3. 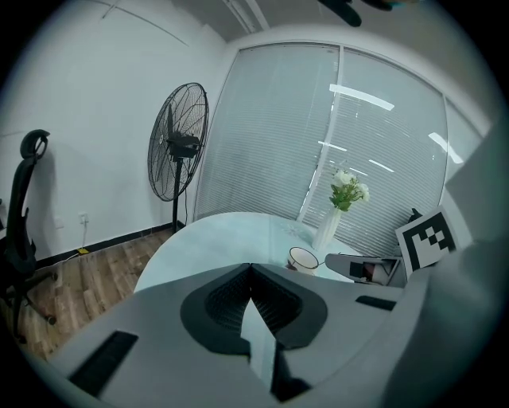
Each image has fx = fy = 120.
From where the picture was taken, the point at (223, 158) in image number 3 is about 1.095 m away.
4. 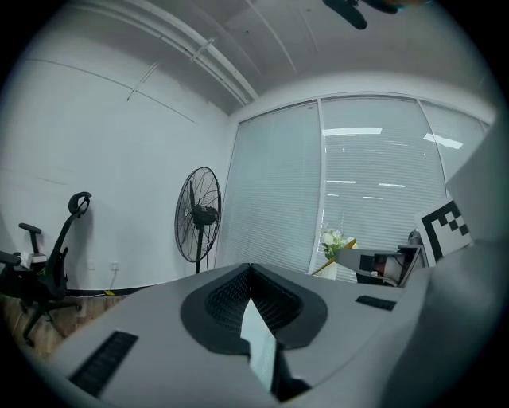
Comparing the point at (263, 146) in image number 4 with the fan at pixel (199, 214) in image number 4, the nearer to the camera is the fan at pixel (199, 214) in image number 4.
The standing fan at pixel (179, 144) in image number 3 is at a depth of 0.641 m.
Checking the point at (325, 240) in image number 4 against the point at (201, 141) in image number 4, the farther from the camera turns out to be the point at (201, 141) in image number 4.
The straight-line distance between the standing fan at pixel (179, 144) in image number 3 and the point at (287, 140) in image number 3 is 0.751 m.
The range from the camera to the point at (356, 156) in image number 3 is 0.645 m.
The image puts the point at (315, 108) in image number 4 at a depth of 0.976 m.
